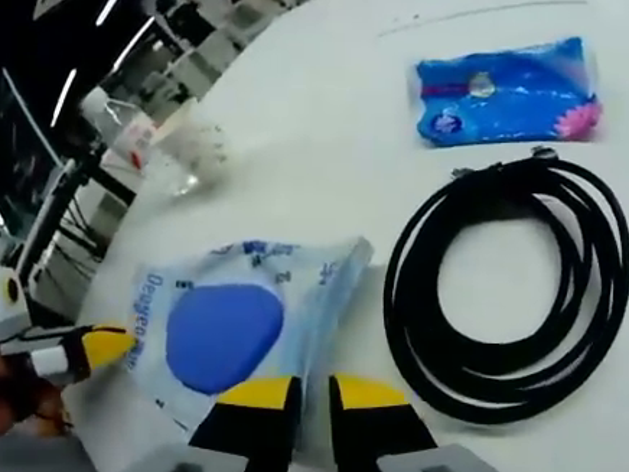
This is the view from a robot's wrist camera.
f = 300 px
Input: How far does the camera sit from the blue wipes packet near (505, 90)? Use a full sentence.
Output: Relative to the camera, the blue wipes packet near (505, 90) sits at a depth of 16.0 centimetres.
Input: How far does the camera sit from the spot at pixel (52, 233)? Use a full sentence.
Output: Relative to the camera, the spot at pixel (52, 233) sits at a depth of 43.7 centimetres.
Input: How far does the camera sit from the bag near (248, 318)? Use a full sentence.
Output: Relative to the camera, the bag near (248, 318) sits at a depth of 16.5 centimetres.
